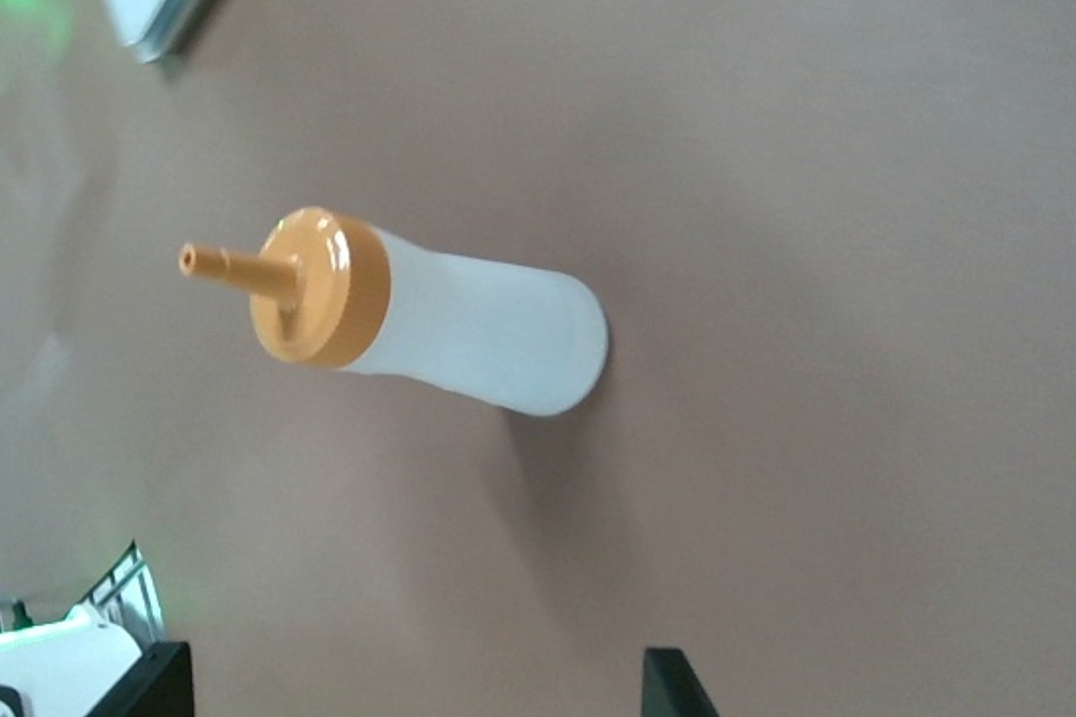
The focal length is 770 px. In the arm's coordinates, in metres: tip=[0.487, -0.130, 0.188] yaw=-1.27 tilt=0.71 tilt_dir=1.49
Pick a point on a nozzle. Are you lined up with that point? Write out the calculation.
Nozzle: at (252, 272)
Spot straight below the gripper: (733, 571)
Error right in the picture ≈ -0.087 m
Error up in the picture ≈ 0.105 m
Picture right, in the arm's axes = (cos(yaw), sin(yaw)) = (cos(-1.27), sin(-1.27)) = (0.296, -0.955)
Picture up, in the arm's axes = (-sin(yaw), cos(yaw)) = (0.955, 0.296)
Move = error right * picture right + error up * picture up = -0.087 * (0.296, -0.955) + 0.105 * (0.955, 0.296) = (0.075, 0.114) m
Target = tip + move = (0.487, -0.130) + (0.075, 0.114) = (0.562, -0.016) m
Length of the move = sqrt(0.075^2 + 0.114^2) = 0.136 m
Lined up (within 0.02 m)? 0.136 >= 0.02, so no
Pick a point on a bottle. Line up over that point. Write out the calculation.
Bottle: at (347, 296)
Spot straight below the gripper: (733, 571)
Error right in the picture ≈ -0.063 m
Error up in the picture ≈ 0.097 m
Picture right, in the arm's axes = (cos(yaw), sin(yaw)) = (cos(-1.27), sin(-1.27)) = (0.296, -0.955)
Picture up, in the arm's axes = (-sin(yaw), cos(yaw)) = (0.955, 0.296)
Move = error right * picture right + error up * picture up = -0.063 * (0.296, -0.955) + 0.097 * (0.955, 0.296) = (0.074, 0.089) m
Target = tip + move = (0.487, -0.130) + (0.074, 0.089) = (0.561, -0.041) m
Length of the move = sqrt(0.074^2 + 0.089^2) = 0.116 m
Lined up already (within 0.02 m)? 0.116 >= 0.02, so no
